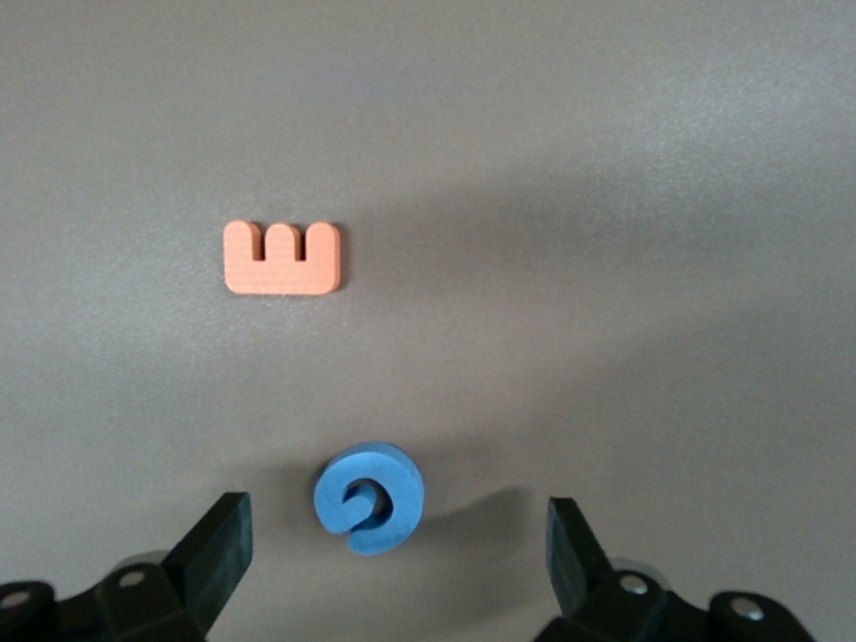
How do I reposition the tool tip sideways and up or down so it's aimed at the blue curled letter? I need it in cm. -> left by 1.6 centimetres; up by 1.2 centimetres
